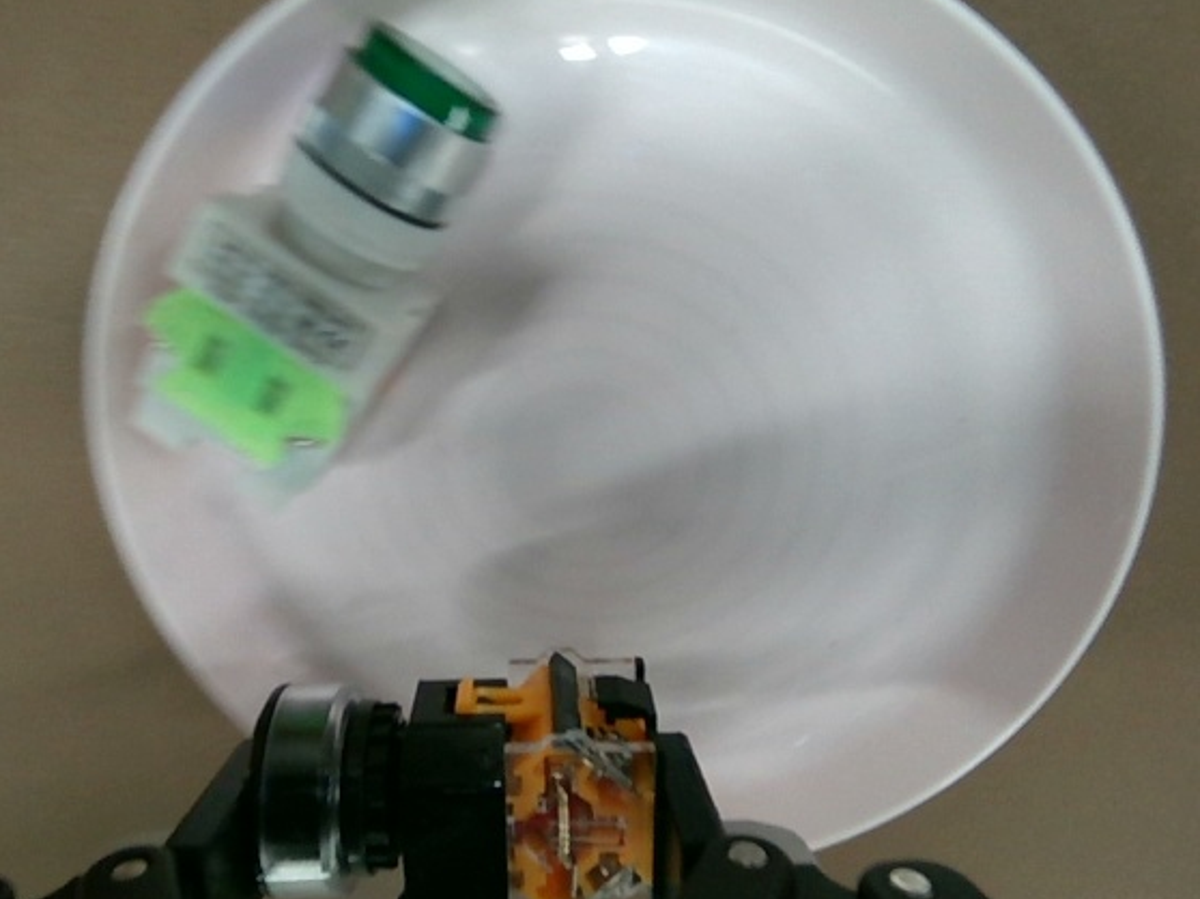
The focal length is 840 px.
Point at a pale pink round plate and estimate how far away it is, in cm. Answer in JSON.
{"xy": [943, 482], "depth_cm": 15.3}
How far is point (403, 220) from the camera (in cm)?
12.7
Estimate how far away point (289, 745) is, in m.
0.13
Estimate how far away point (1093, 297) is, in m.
0.13
